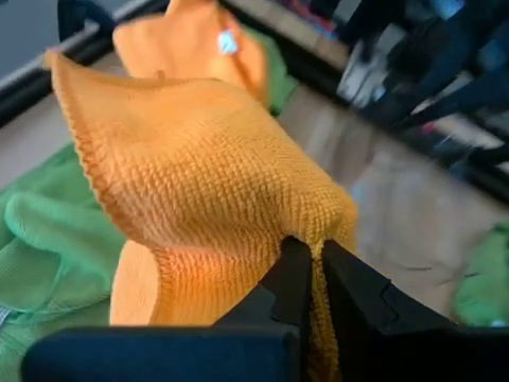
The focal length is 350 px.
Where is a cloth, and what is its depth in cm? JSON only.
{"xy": [31, 247], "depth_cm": 25.6}
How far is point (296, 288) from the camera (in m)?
0.073
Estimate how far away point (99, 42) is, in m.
0.405
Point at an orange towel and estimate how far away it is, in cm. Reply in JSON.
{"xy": [168, 46], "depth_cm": 36.6}
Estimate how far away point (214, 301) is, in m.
0.109
